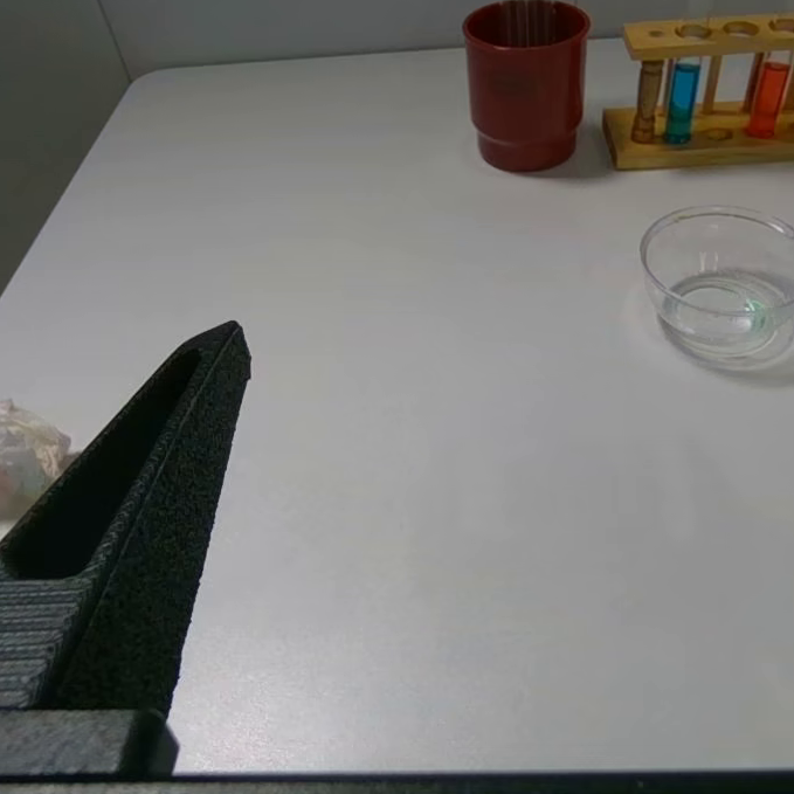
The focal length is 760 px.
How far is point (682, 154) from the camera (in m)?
0.50
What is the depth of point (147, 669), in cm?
8.3
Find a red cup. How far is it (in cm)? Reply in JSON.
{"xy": [511, 123], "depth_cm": 48.8}
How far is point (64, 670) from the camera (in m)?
0.07
